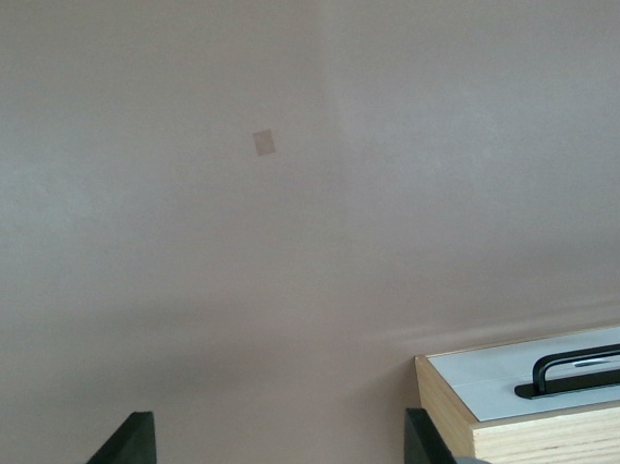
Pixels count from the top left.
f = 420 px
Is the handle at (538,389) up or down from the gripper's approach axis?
Move down.
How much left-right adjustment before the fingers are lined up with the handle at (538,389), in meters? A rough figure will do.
Just about 0.24 m to the right.
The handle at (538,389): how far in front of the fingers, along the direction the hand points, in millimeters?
Around 242 mm forward.
